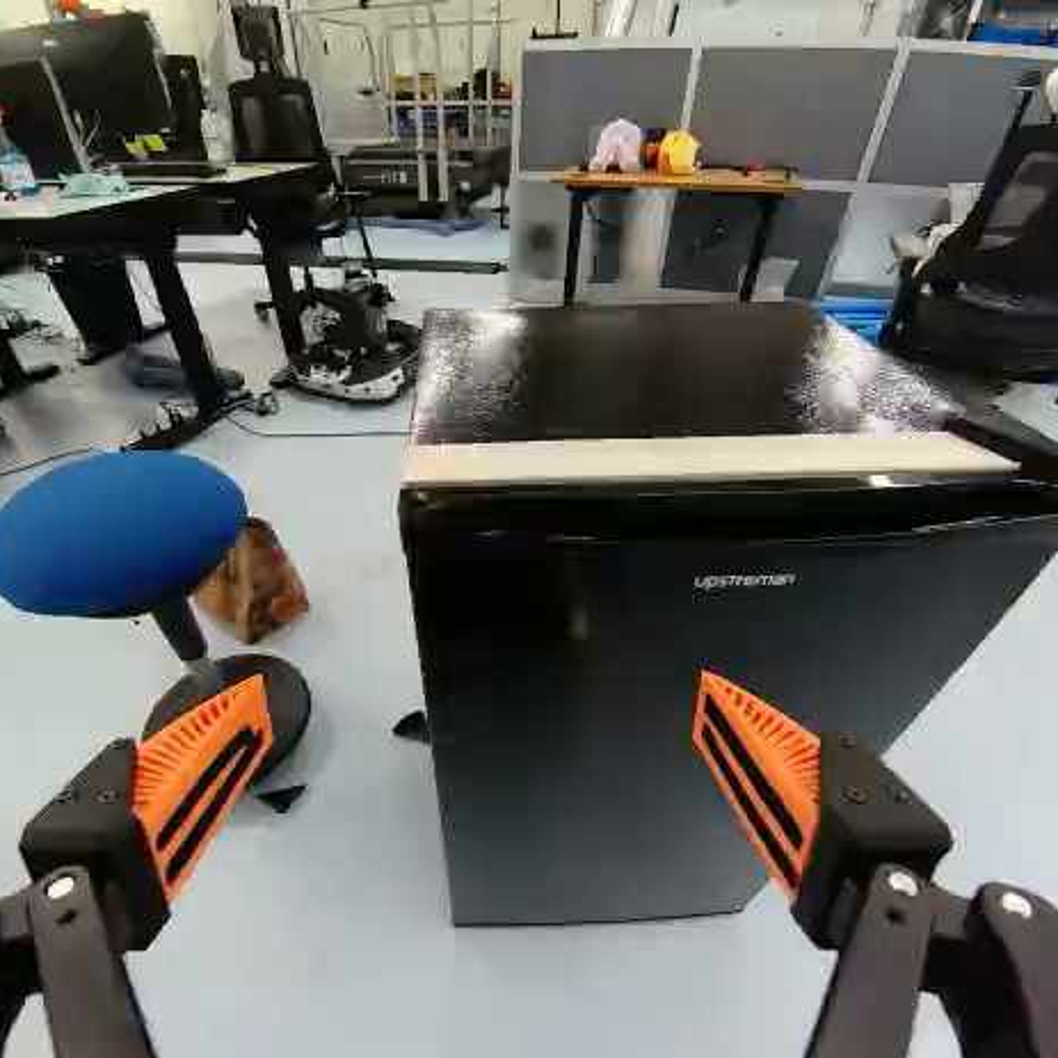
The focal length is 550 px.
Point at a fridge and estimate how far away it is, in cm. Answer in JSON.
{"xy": [661, 378], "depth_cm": 47.6}
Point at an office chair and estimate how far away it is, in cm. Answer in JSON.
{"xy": [1020, 261], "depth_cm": 139.3}
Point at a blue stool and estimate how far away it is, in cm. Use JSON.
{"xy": [117, 538], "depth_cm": 64.8}
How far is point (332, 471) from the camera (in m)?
1.88
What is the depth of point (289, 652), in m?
1.27
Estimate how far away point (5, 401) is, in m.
2.46
